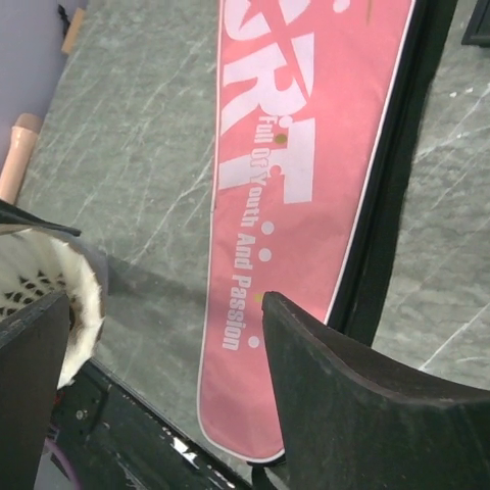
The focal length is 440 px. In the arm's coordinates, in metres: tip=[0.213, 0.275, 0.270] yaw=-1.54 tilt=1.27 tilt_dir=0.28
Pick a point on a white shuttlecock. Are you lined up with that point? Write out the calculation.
White shuttlecock: at (19, 262)
Where the gripper would land, going straight down: (384, 347)
Error right in the image ≈ -0.050 m
Error up in the image ≈ 0.016 m
Image right, in the arm's axes = (cos(yaw), sin(yaw)) = (cos(-1.54), sin(-1.54)) = (0.031, -1.000)
Image up, in the arm's axes = (-sin(yaw), cos(yaw)) = (1.000, 0.031)
Move = error right × image right + error up × image up = -0.050 × (0.031, -1.000) + 0.016 × (1.000, 0.031) = (0.014, 0.050) m
New position = tip + move = (0.213, 0.275) + (0.014, 0.050) = (0.227, 0.325) m
Length of the move = √(0.014² + 0.050²) = 0.052 m
Lined up (within 0.02 m)? 0.052 ≥ 0.02, so no
